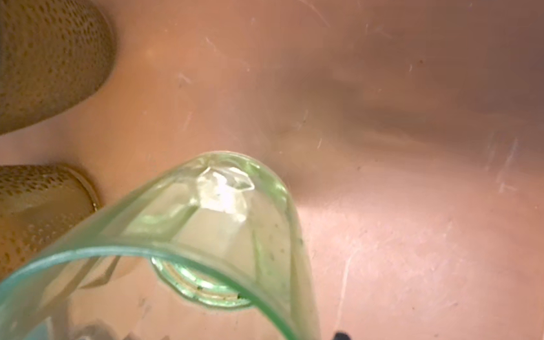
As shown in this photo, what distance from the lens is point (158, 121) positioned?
22.0cm

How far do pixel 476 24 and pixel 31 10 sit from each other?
0.173 metres

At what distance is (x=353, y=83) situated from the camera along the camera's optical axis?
0.192 m

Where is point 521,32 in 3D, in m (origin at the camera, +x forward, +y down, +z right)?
(0.170, -0.054, 0.105)

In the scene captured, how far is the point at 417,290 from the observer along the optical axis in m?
0.202

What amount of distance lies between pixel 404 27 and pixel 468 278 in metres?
0.108

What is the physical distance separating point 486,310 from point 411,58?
0.360 feet

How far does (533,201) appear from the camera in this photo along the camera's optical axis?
7.14 inches

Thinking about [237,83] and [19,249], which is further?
[237,83]

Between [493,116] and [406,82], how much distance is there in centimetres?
3.9

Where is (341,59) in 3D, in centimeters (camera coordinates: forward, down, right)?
(19.1, -4.8, 3.2)

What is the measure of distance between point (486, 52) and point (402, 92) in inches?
1.49

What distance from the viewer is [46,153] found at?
0.240 meters

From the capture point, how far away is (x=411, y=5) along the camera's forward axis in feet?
0.587

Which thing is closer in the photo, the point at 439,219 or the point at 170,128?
the point at 439,219

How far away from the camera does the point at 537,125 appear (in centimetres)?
17.5

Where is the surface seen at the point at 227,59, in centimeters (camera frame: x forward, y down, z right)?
(20.5, -5.0, -2.0)

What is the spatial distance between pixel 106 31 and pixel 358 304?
0.560 feet

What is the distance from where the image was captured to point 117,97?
0.223 metres

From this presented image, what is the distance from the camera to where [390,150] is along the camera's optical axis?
0.193 m

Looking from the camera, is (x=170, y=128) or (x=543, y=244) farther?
(x=170, y=128)
